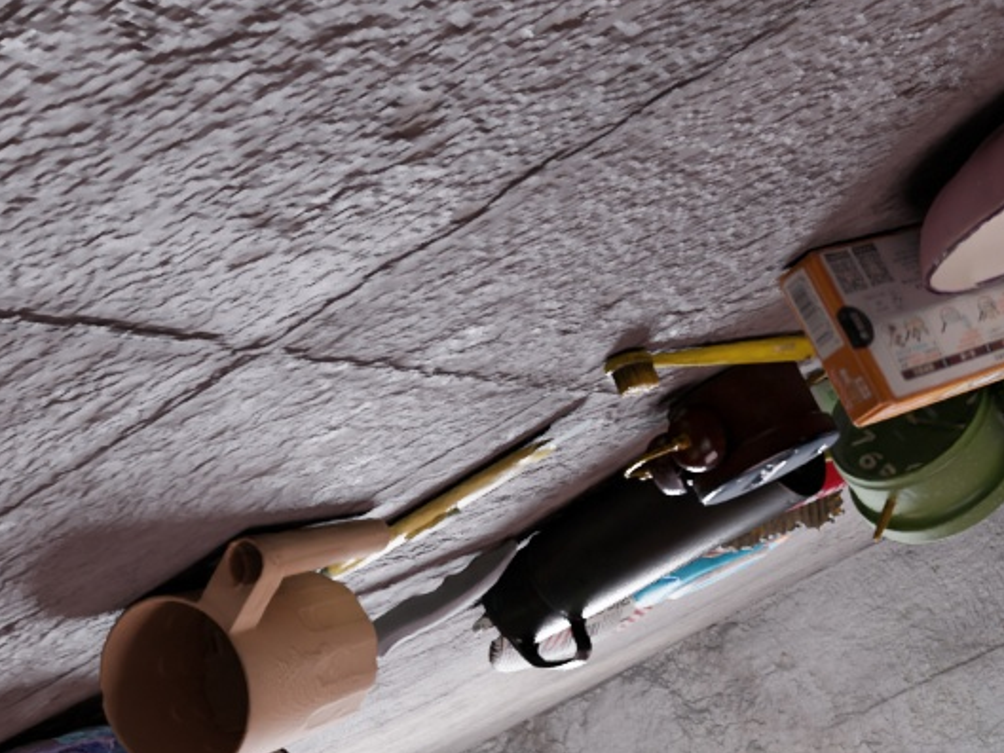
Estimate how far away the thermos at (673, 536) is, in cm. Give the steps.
Opposite edges: (516, 666), (820, 457)
Physical size across the line of sight ≈ 22.5 cm
Size in pixels = √((820 − 516)² + (666 − 457)²) = 369 px
Focal length ≈ 1740 px
Depth = focal length × physical size ÷ size in pixels = 1740 × 22.5 ÷ 369 = 106.1 cm
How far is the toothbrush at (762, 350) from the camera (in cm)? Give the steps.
Opposite edges: (609, 376), (806, 336)
Physical size across the line of sight ≈ 9.5 cm
Size in pixels = √((806 − 609)² + (376 − 336)²) = 201 px
Depth = focal length × physical size ÷ size in pixels = 1740 × 9.5 ÷ 201 = 82.2 cm
